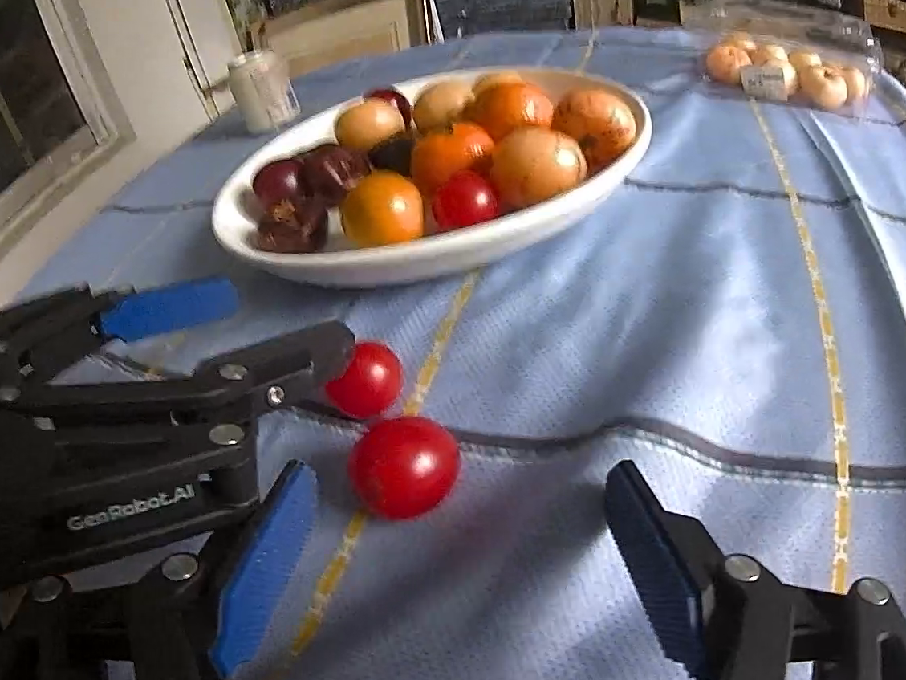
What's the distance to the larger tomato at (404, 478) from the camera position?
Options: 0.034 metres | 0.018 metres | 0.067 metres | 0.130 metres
0.130 metres

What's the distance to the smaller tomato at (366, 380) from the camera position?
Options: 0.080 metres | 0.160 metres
0.160 metres

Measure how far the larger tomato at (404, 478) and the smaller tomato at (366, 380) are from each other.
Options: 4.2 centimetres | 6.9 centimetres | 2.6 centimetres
4.2 centimetres

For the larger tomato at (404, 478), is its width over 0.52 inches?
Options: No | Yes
Yes

